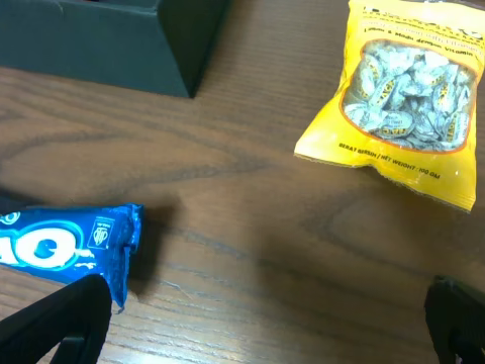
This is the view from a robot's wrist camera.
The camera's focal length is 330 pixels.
Suppose a toss meant for the yellow packet at (393, 124) hit the Oreo packet at (63, 244) instead. Did it go wide to the right or left of the target, as seen by the camera?
Answer: left
If this image is rotated 90 degrees counterclockwise, would the Oreo packet at (63, 244) end up below or above the gripper?
Answer: below
Which is safer from a crop that removes the top part of the photo, the Oreo packet at (63, 244) or the yellow packet at (393, 124)?
Answer: the Oreo packet
